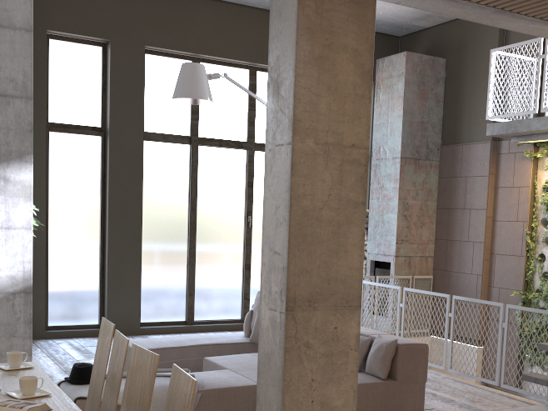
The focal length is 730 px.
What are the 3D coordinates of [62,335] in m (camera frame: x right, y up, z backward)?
(-3.04, -1.87, -10.53)

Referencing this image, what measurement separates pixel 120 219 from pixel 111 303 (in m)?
1.24

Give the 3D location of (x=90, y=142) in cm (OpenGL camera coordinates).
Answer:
(-266, 89, -1094)

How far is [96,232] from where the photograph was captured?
11.0 m

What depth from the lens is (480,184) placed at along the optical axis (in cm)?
1117

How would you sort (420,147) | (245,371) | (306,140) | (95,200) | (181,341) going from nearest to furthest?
(306,140)
(245,371)
(181,341)
(95,200)
(420,147)

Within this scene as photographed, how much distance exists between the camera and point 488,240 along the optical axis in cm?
1103

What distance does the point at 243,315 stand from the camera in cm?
1199

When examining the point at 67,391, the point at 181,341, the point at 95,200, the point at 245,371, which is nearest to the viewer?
the point at 67,391

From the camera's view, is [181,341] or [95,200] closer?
[181,341]

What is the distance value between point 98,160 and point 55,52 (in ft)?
5.18

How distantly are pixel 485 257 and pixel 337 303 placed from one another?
7.30 metres

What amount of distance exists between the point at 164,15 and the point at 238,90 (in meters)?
1.61

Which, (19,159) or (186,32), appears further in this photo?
(186,32)

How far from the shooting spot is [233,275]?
11989mm

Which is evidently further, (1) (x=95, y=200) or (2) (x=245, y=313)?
(2) (x=245, y=313)

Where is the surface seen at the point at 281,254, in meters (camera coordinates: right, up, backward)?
(0.05, -0.28, -4.21)

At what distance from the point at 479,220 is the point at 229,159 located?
406 cm

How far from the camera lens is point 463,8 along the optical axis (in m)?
4.90

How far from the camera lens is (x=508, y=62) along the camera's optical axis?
10261 millimetres

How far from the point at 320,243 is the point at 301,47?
3.59 ft

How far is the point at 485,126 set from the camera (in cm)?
1117

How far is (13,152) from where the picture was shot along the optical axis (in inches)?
329
